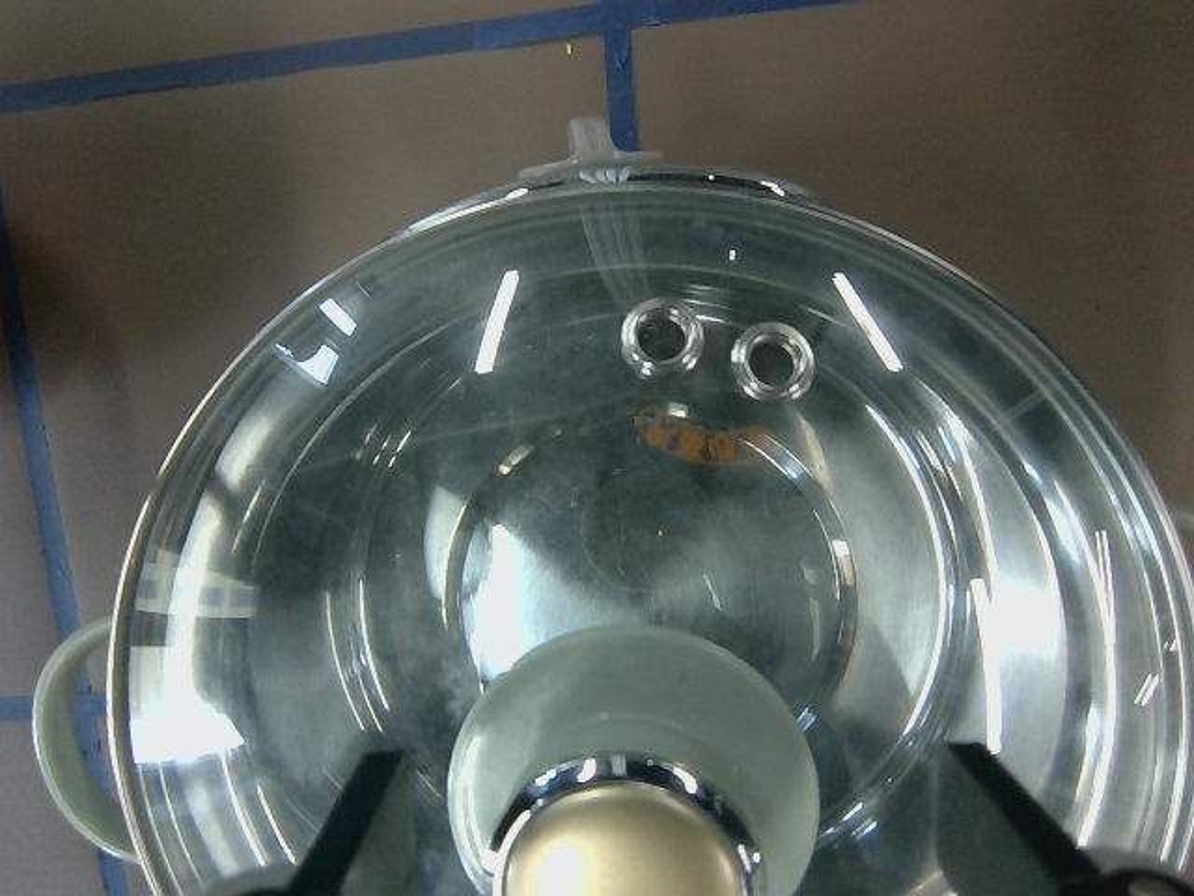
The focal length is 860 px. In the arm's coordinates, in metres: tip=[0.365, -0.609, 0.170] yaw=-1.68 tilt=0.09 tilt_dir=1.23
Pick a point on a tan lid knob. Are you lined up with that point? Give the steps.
Tan lid knob: pixel (610, 839)
Going straight down, the gripper lands at: (666, 766)
Offset right in the picture ≈ -0.007 m
Offset up in the picture ≈ 0.002 m
Picture right, in the arm's axes = (cos(yaw), sin(yaw)) = (cos(-1.68), sin(-1.68)) = (-0.109, -0.994)
Picture up, in the arm's axes = (-sin(yaw), cos(yaw)) = (0.994, -0.109)
Move = offset right × picture right + offset up × picture up = -0.007 × (-0.109, -0.994) + 0.002 × (0.994, -0.109) = (0.003, 0.007) m
New position = tip + move = (0.365, -0.609) + (0.003, 0.007) = (0.368, -0.602) m
Distance to move = √(0.003² + 0.007²) = 0.008 m
Lined up (within 0.02 m)? 0.008 < 0.02, so yes
